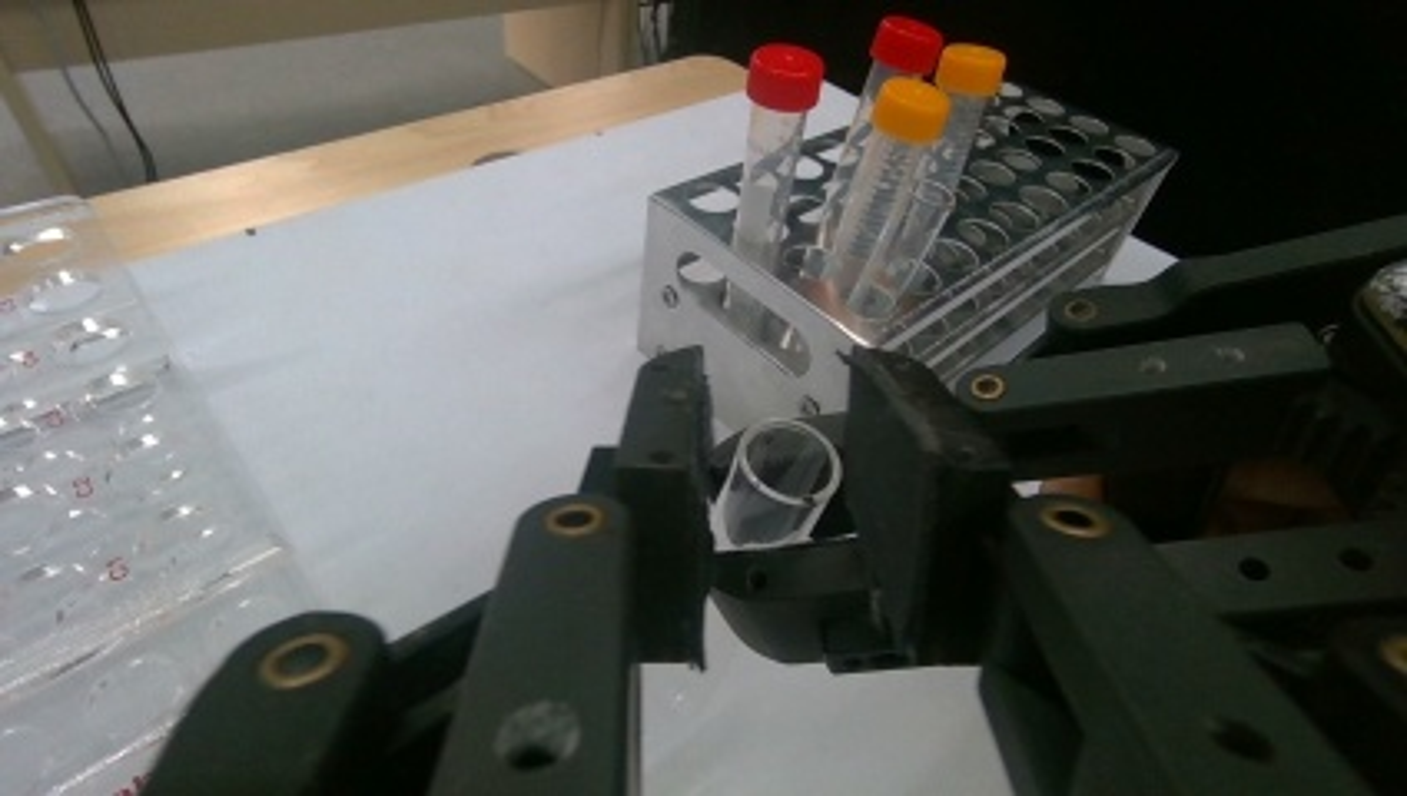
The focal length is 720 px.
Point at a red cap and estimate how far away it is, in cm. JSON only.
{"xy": [784, 71], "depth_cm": 19.7}
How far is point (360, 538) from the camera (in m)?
0.228
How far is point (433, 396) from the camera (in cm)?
27.4
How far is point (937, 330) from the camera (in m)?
0.233
